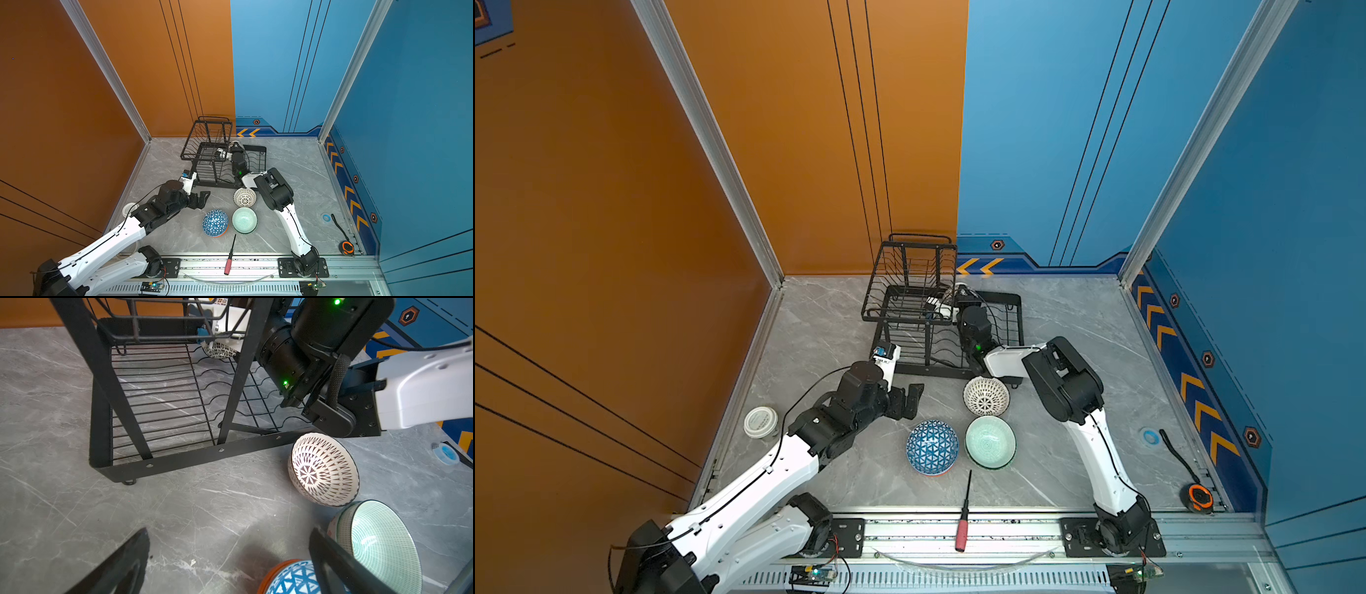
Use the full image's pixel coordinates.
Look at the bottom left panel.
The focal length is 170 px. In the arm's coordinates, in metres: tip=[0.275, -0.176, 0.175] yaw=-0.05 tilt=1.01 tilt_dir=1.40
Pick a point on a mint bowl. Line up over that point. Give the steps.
Mint bowl: at (383, 544)
Going straight down, the gripper lands at: (206, 543)
Error right in the picture ≈ 0.258 m
Error up in the picture ≈ -0.003 m
Picture right, in the arm's axes = (cos(yaw), sin(yaw)) = (cos(-0.05), sin(-0.05)) = (0.999, -0.050)
Picture up, in the arm's axes = (-sin(yaw), cos(yaw)) = (0.050, 0.999)
Move = error right * picture right + error up * picture up = 0.258 * (0.999, -0.050) + (-0.003) * (0.050, 0.999) = (0.258, -0.016) m
New position = tip + move = (0.275, -0.176) + (0.258, -0.016) = (0.533, -0.192) m
Length of the move = sqrt(0.258^2 + (-0.016)^2) = 0.258 m
Lined up to begin with (within 0.02 m)? 0.258 >= 0.02, so no
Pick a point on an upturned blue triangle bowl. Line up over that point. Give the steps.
Upturned blue triangle bowl: at (294, 579)
Going straight down, the gripper lands at: (206, 543)
Error right in the picture ≈ 0.107 m
Error up in the picture ≈ -0.038 m
Picture right, in the arm's axes = (cos(yaw), sin(yaw)) = (cos(-0.05), sin(-0.05)) = (0.999, -0.050)
Picture up, in the arm's axes = (-sin(yaw), cos(yaw)) = (0.050, 0.999)
Move = error right * picture right + error up * picture up = 0.107 * (0.999, -0.050) + (-0.038) * (0.050, 0.999) = (0.105, -0.043) m
New position = tip + move = (0.275, -0.176) + (0.105, -0.043) = (0.380, -0.219) m
Length of the move = sqrt(0.105^2 + (-0.043)^2) = 0.113 m
Lined up to begin with (within 0.02 m)? 0.113 >= 0.02, so no
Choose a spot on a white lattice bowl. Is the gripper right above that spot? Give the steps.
White lattice bowl: at (323, 469)
Going straight down, the gripper lands at: (206, 543)
Error right in the picture ≈ 0.205 m
Error up in the picture ≈ 0.108 m
Picture right, in the arm's axes = (cos(yaw), sin(yaw)) = (cos(-0.05), sin(-0.05)) = (0.999, -0.050)
Picture up, in the arm's axes = (-sin(yaw), cos(yaw)) = (0.050, 0.999)
Move = error right * picture right + error up * picture up = 0.205 * (0.999, -0.050) + 0.108 * (0.050, 0.999) = (0.210, 0.098) m
New position = tip + move = (0.275, -0.176) + (0.210, 0.098) = (0.485, -0.078) m
Length of the move = sqrt(0.210^2 + 0.098^2) = 0.232 m
Lined up (within 0.02 m)? 0.232 >= 0.02, so no
